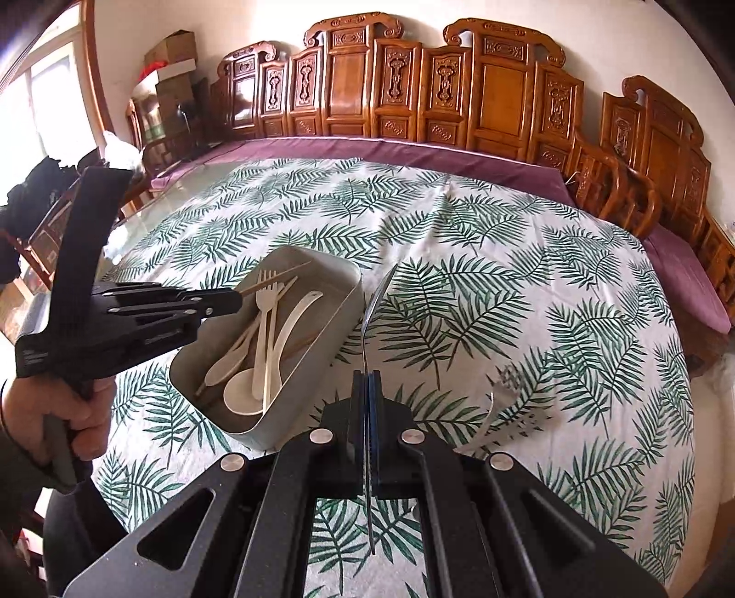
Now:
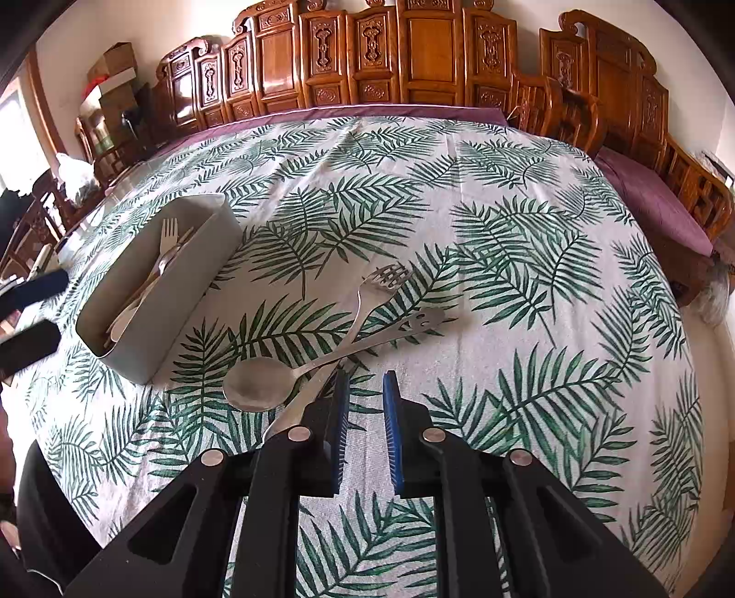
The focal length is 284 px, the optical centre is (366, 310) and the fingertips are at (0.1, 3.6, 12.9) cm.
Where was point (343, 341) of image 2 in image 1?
[478, 433]
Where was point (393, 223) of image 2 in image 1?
[505, 321]
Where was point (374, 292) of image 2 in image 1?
[504, 395]
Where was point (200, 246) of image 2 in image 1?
[340, 321]
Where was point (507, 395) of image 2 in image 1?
[576, 474]
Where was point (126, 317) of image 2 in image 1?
[245, 379]
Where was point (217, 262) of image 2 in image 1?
[344, 333]
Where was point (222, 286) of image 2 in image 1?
[350, 360]
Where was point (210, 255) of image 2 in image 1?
[342, 328]
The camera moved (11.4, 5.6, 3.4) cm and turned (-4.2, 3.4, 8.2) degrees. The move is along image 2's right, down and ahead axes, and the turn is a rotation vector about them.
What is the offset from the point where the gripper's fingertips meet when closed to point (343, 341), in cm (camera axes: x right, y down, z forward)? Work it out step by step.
In image 1: (478, 433)
Lens distortion: too large to triangulate
Depth ≈ 20.1 cm
Right of the camera = (x - centre x) * depth / focal length = (343 - 366) * 20.1 / 284 = -1.6 cm
Down from the camera = (y - centre y) * depth / focal length = (341 - 310) * 20.1 / 284 = 2.2 cm
Offset = (right, down, depth) - fingertips = (-1.6, 2.2, 20.1) - (0.1, 3.6, 12.9) = (-1.7, -1.4, 7.2) cm
Between the fingers? no
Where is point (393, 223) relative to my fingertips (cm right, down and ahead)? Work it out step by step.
In image 1: (505, 321)
Lens distortion: too large to triangulate
Depth ≈ 27.6 cm
Right of the camera ≈ 2.8 cm
Down from the camera ≈ -8.8 cm
Offset = (right, down, depth) - fingertips = (2.8, -8.8, 27.6) - (0.1, 3.6, 12.9) = (2.7, -12.4, 14.7) cm
Between the fingers? no
